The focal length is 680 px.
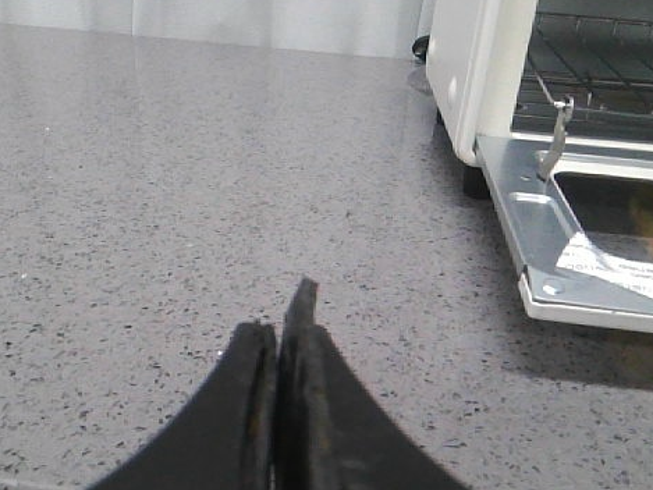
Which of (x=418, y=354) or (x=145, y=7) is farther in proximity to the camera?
(x=145, y=7)

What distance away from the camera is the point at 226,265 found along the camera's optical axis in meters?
0.312

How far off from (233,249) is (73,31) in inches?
21.55

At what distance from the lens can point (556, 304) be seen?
0.795 feet

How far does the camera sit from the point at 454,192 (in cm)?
41.4

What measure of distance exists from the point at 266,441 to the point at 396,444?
0.020 metres

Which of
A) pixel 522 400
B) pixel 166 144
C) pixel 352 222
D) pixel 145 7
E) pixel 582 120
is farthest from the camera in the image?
pixel 145 7

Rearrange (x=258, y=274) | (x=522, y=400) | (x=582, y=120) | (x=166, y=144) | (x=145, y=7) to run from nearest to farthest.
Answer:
(x=522, y=400) < (x=258, y=274) < (x=582, y=120) < (x=166, y=144) < (x=145, y=7)

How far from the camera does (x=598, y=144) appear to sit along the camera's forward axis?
0.378m

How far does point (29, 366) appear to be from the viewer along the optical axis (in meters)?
0.236

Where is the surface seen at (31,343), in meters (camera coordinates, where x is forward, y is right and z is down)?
(0.248, -0.108, 0.036)

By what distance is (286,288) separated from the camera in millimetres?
298

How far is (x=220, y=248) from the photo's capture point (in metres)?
0.325

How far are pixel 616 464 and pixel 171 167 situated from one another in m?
0.290

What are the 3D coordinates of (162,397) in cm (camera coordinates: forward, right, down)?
(22.8, -5.5, 5.1)

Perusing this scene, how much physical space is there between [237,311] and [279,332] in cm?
2.1

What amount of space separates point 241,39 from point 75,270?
0.519 m

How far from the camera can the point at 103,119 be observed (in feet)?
1.595

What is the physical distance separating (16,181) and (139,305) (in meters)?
0.153

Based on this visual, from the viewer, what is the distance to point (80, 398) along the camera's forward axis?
0.737ft

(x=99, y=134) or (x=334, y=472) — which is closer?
(x=334, y=472)

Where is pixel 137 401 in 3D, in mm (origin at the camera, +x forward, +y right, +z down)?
(226, -63, 52)

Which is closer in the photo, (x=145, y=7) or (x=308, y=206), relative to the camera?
(x=308, y=206)
